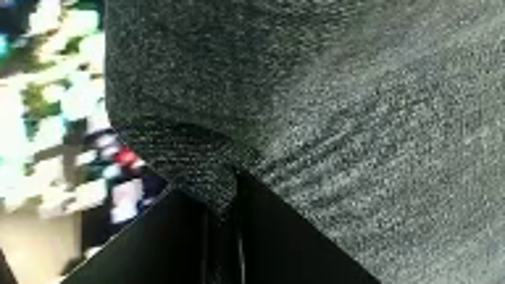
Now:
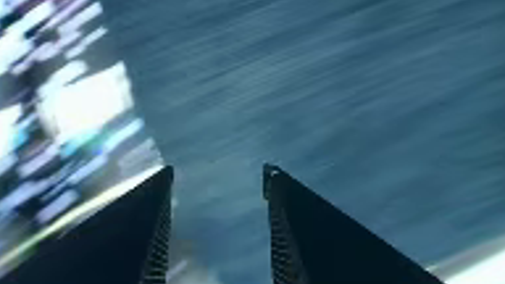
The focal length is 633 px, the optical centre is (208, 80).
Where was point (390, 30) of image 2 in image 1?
out of view
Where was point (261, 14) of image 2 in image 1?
out of view
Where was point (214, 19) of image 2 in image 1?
out of view
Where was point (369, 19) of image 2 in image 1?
out of view
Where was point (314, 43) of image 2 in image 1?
out of view
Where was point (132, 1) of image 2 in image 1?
out of view
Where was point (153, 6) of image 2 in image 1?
out of view
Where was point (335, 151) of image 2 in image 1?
out of view
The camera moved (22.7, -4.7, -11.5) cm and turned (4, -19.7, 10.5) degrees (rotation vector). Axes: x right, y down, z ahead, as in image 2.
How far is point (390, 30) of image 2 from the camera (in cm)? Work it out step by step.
In image 1: out of view, so can't triangulate
Depth by eye ≈ 32.3 cm
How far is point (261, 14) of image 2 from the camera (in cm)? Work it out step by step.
In image 1: out of view, so can't triangulate
Depth by eye ≈ 30.0 cm
